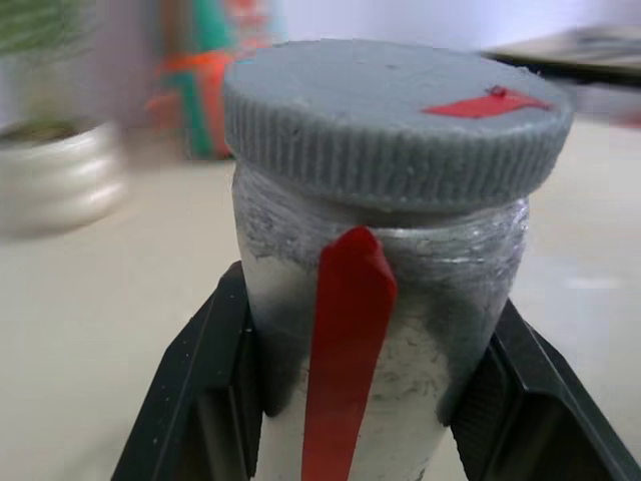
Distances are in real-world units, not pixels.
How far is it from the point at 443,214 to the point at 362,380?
0.090 ft

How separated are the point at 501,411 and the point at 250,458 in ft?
0.136

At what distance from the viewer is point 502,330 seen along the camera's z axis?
2.60 inches

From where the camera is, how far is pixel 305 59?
0.066 metres

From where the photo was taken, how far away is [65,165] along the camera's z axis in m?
0.326

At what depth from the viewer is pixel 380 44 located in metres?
0.077

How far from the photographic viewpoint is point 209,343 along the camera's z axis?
0.206 feet

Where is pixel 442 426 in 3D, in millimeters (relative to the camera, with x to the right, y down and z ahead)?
(22, 34, 72)

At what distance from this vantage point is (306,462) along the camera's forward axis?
2.80 inches

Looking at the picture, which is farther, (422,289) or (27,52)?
(27,52)

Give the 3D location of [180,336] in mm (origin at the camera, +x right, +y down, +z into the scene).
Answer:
(-23, 16, 65)

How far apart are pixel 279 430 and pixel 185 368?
0.077 ft

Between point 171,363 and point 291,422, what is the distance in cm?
2.3

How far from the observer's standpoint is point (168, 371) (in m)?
0.060

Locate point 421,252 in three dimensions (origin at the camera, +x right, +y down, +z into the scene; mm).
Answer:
(14, 1, 53)

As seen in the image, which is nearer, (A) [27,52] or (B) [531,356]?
(B) [531,356]

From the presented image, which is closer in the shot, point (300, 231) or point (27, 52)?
point (300, 231)

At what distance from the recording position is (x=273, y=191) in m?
0.056

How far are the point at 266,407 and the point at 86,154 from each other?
0.333 metres

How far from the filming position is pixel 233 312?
68mm

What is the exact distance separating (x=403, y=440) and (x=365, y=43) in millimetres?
74
